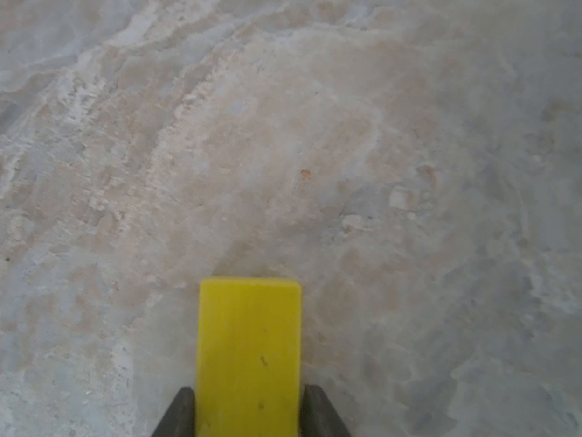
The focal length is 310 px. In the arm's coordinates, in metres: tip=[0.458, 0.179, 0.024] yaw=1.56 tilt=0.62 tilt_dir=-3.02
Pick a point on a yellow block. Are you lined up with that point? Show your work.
Yellow block: at (249, 336)
Where the gripper would land if lowered straight down: (251, 400)
Offset right in the image ~ 0.000 m
Offset up in the image ~ 0.019 m
Image right, in the arm's axes = (cos(yaw), sin(yaw)) = (cos(1.56), sin(1.56)) = (0.011, 1.000)
Image up, in the arm's axes = (-sin(yaw), cos(yaw)) = (-1.000, 0.011)
Move = offset right * image right + offset up * image up = 0.000 * (0.011, 1.000) + 0.019 * (-1.000, 0.011) = (-0.019, 0.000) m
Target = tip + move = (0.458, 0.179) + (-0.019, 0.000) = (0.439, 0.179) m
Length of the move = sqrt((-0.019)**2 + 0.000**2) = 0.019 m
Lined up (within 0.02 m)? 0.019 < 0.02, so yes
